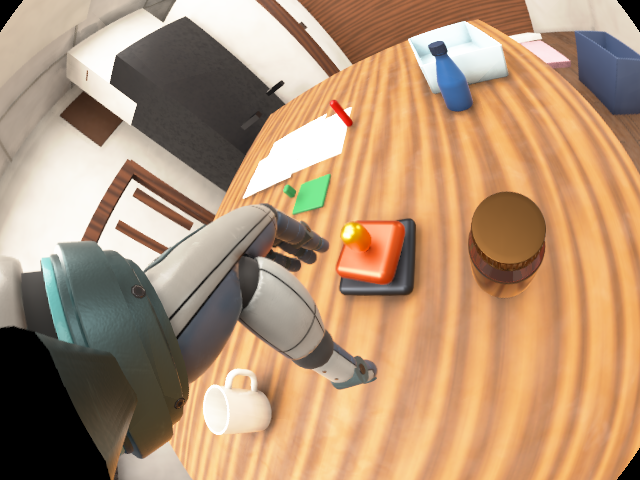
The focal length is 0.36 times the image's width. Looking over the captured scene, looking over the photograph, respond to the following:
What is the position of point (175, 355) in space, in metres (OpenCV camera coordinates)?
(-0.036, 0.029, 0.045)

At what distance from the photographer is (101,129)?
4.489 feet

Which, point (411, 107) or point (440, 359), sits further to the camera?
point (411, 107)

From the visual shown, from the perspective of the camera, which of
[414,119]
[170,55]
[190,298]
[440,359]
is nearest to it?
[190,298]

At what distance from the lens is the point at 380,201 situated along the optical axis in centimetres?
37.2

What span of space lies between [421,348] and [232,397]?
27.0cm

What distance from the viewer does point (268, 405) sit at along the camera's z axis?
301 mm

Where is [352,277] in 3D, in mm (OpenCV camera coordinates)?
(41, 48, 288)

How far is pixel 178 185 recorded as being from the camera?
2.120m

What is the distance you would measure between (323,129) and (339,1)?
2.259 meters

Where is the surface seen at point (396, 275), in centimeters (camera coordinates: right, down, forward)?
(9.4, 4.4, 27.1)

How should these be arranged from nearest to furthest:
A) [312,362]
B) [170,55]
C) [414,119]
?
1. [312,362]
2. [414,119]
3. [170,55]

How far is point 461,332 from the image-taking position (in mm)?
207

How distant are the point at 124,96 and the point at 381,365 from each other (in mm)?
2237

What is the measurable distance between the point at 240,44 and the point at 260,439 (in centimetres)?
254.9

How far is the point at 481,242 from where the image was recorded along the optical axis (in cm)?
15.9

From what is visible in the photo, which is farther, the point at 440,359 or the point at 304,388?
the point at 304,388

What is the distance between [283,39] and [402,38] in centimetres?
129.5

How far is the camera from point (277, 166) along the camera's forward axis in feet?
2.262

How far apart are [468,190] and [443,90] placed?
0.214m

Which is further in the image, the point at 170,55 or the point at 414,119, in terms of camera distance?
the point at 170,55

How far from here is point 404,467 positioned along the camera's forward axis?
0.156 m

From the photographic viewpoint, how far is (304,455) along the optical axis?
0.228 metres
